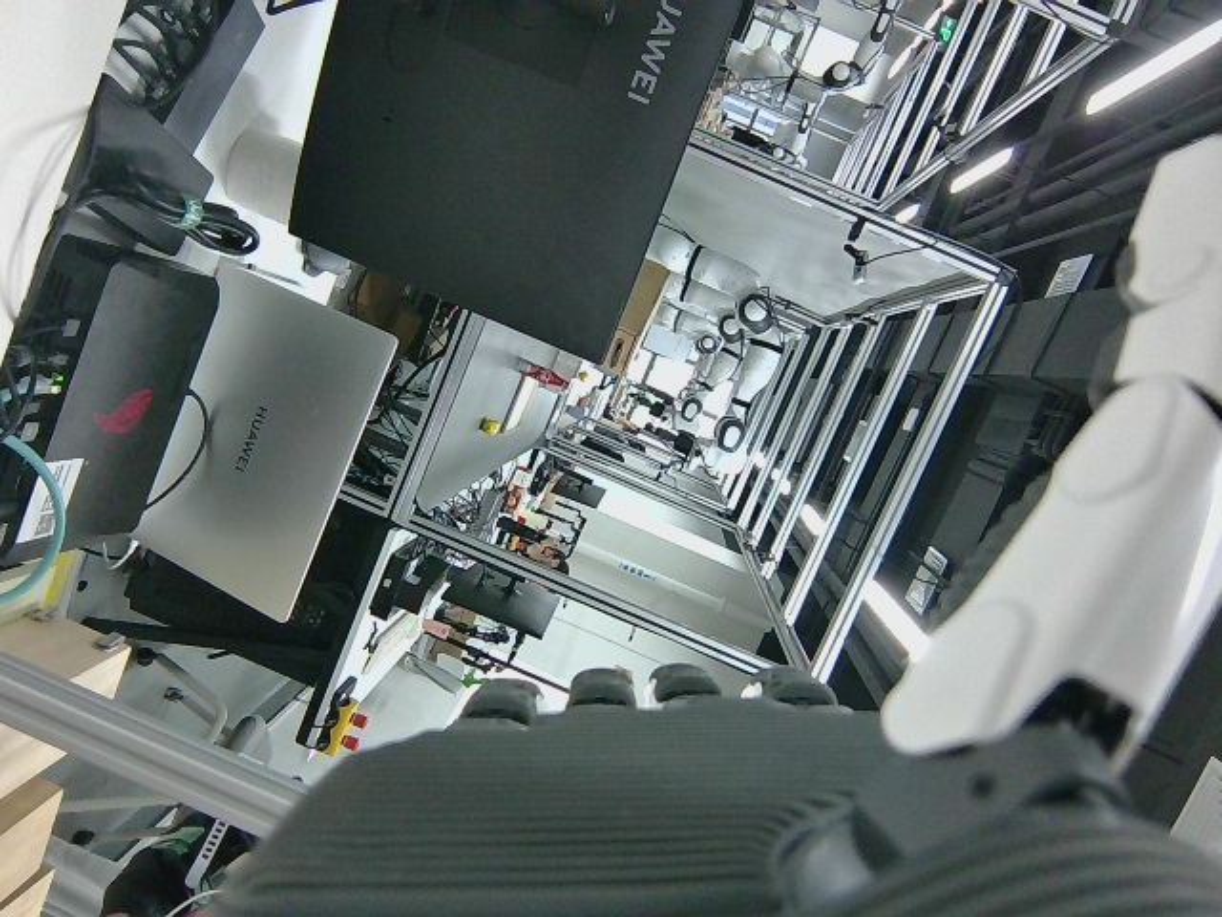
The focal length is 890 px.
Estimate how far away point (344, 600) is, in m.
2.168
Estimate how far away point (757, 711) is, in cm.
12.4
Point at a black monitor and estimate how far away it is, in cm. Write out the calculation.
Position in the image: (493, 151)
Endpoints: (328, 52), (670, 184)
Span in pixels = √((670 − 328)² + (184 − 52)²) = 367 px
Physical span ≈ 30.7 cm
Distance = focal length × physical span ÷ span in pixels = 890 × 30.7 ÷ 367 = 74.4 cm
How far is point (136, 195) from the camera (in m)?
0.616
